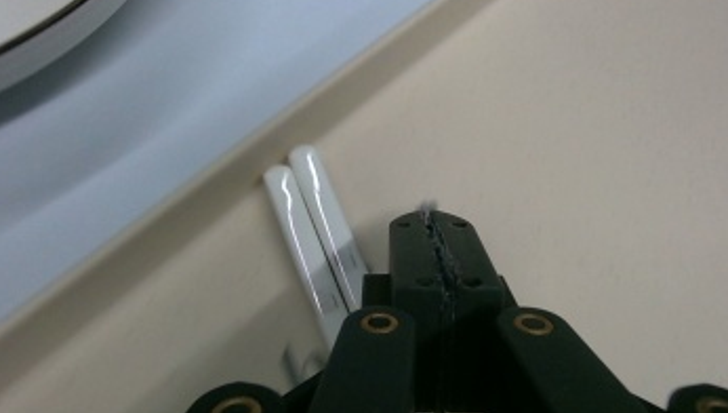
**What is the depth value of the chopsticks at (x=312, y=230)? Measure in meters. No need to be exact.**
0.12 m.

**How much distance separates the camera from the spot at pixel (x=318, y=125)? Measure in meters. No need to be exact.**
0.13 m.

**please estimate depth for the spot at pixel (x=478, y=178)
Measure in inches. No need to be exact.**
5 in.

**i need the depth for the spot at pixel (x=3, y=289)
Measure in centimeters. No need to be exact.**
11 cm.

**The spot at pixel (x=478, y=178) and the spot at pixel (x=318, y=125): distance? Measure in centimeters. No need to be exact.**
5 cm.

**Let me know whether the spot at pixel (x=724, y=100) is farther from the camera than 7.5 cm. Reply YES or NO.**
YES.

